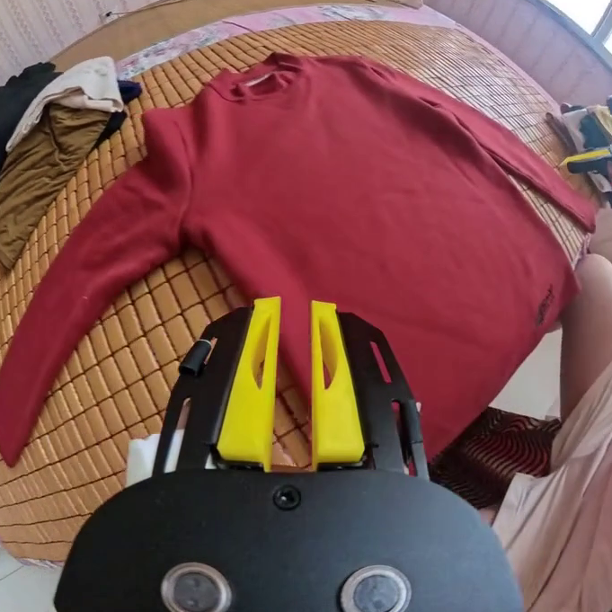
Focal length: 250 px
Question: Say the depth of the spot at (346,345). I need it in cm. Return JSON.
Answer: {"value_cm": 9.5}

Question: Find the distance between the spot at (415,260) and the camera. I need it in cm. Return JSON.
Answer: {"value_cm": 26.1}

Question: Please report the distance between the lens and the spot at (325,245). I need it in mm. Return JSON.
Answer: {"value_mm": 257}

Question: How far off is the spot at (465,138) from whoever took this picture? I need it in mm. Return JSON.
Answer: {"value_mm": 293}

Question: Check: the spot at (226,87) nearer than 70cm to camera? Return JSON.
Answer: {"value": true}

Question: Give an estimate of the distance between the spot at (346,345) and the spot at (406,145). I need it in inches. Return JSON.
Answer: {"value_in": 13.6}

